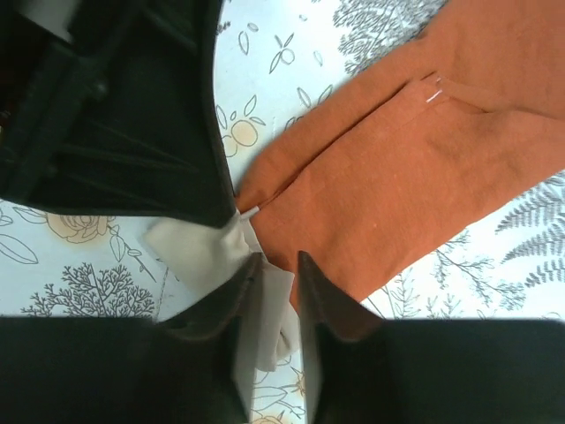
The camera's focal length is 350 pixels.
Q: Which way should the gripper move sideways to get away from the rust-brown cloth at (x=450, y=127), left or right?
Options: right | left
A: left
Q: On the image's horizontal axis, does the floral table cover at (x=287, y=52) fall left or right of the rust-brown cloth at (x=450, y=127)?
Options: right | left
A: left
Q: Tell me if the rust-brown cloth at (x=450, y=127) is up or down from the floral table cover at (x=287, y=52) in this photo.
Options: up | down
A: down
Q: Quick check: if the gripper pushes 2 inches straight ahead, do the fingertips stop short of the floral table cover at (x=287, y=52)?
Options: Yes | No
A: Yes
